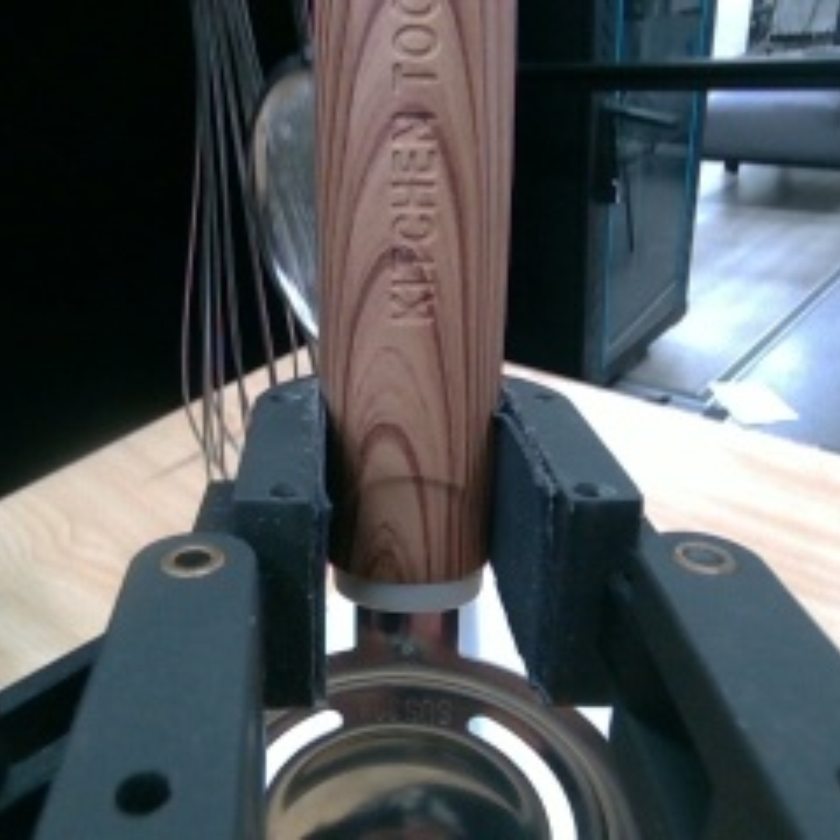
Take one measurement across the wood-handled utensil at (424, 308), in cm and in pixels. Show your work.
Physical size ≈ 2.3 cm
Opposite edges: (320, 308), (505, 308)
Size in pixels = 505 − 320 = 185 px
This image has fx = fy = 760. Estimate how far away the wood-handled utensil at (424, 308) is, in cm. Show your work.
Depth = focal length × physical size ÷ size in pixels = 760 × 2.3 ÷ 185 = 9.4 cm
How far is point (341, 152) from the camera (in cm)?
9.0
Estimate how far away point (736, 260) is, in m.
2.572
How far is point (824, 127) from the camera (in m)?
2.652
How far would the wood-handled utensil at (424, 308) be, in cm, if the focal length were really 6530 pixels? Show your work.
Depth = focal length × physical size ÷ size in pixels = 6530 × 2.3 ÷ 185 = 81.2 cm
